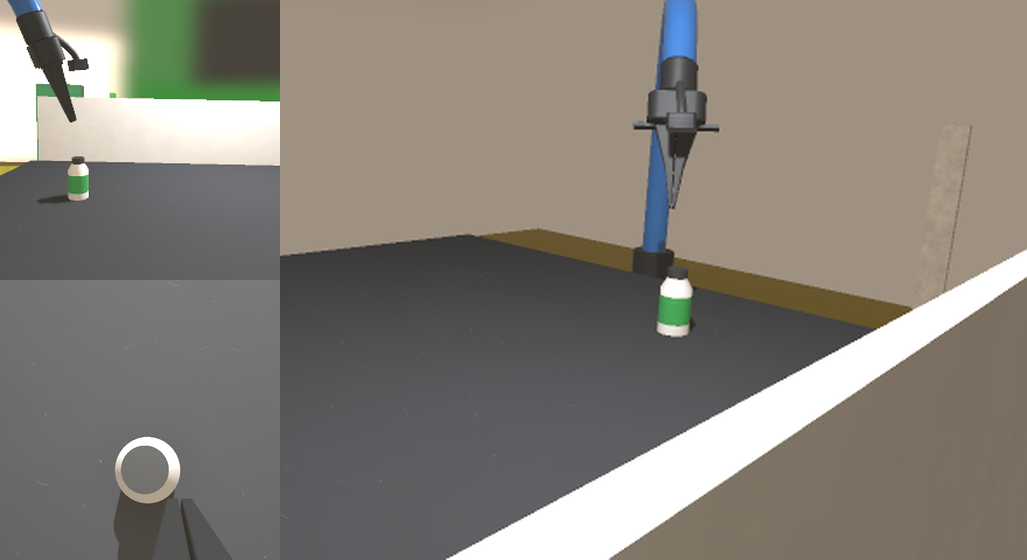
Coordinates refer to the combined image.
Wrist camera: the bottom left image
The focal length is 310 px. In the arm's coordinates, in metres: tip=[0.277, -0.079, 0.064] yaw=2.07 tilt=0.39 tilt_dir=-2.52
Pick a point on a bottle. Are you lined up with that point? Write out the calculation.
Bottle: pixel (147, 470)
Spot straight below the gripper: (171, 492)
Gap right in the picture ≈ -0.016 m
Gap up in the picture ≈ 0.015 m
Picture right, in the arm's axes = (cos(yaw), sin(yaw)) = (cos(2.07), sin(2.07)) = (-0.479, 0.878)
Picture up, in the arm's axes = (-sin(yaw), cos(yaw)) = (-0.878, -0.479)
Move = gap right × picture right + gap up × picture up = -0.016 × (-0.479, 0.878) + 0.015 × (-0.878, -0.479) = (-0.006, -0.021) m
New position = tip + move = (0.277, -0.079) + (-0.006, -0.021) = (0.271, -0.100) m
Distance to move = √((-0.006)² + (-0.021)²) = 0.022 m
Lined up (within 0.02 m)? 0.022 ≥ 0.02, so no
